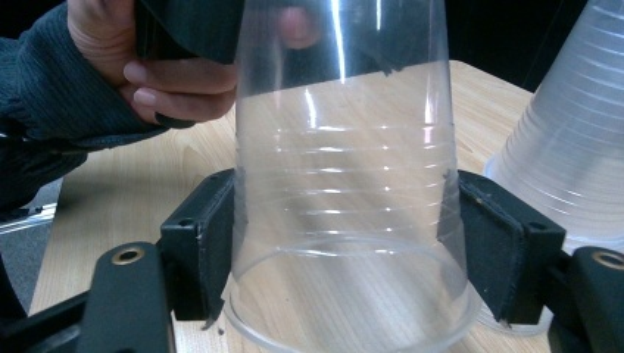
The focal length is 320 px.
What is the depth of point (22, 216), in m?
1.083
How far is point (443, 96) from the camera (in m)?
0.079
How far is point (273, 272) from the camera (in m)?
0.079
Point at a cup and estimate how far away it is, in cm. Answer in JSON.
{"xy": [349, 283], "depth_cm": 7.5}
